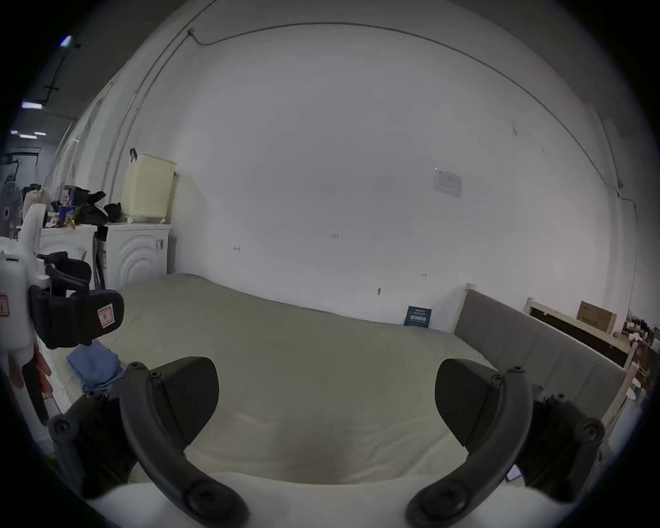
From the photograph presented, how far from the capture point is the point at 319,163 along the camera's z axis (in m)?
1.124

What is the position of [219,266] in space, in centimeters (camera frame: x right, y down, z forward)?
(-78.4, 1.8, 124.8)

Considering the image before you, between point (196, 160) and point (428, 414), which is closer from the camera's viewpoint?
point (428, 414)

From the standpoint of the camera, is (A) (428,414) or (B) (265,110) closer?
(A) (428,414)

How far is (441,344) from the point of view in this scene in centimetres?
90.5

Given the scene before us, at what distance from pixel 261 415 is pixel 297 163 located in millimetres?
1270

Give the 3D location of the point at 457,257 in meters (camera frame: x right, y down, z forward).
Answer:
(0.835, -0.042, 1.112)

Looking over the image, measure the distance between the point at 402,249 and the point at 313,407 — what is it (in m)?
0.982

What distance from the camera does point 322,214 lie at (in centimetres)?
115.8

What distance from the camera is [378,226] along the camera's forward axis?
1.138 m

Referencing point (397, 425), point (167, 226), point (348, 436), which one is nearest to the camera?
point (348, 436)

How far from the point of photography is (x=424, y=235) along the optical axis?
1119mm

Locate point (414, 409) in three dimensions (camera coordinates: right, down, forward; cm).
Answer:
(25.3, 43.6, 44.5)

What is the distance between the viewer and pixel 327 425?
0.378 meters

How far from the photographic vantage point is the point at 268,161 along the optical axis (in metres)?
1.145

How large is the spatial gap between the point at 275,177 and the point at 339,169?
40.8 centimetres

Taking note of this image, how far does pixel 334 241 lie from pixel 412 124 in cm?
97.5

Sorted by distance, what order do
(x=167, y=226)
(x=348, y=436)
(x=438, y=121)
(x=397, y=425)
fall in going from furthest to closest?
(x=167, y=226) > (x=438, y=121) > (x=397, y=425) > (x=348, y=436)

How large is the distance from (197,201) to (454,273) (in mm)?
1905

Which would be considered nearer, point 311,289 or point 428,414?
point 428,414

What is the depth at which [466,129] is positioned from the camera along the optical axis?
3.205 feet

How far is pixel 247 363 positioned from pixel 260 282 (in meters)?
0.741

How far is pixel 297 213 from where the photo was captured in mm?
1169
